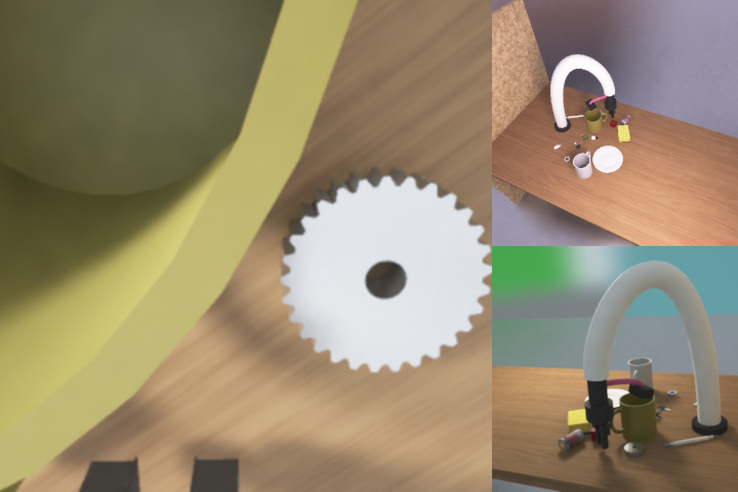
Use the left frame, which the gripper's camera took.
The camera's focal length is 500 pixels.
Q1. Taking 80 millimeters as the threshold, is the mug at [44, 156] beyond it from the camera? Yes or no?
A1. Yes

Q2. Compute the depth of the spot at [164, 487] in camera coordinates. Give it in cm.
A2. 15.6 centimeters

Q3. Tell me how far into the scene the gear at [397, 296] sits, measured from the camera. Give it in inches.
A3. 4.6 inches

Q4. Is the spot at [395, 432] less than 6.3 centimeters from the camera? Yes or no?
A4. No

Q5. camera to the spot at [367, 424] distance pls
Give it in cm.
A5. 14.5 centimeters

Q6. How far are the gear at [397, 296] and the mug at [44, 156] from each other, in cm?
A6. 9.0 centimeters

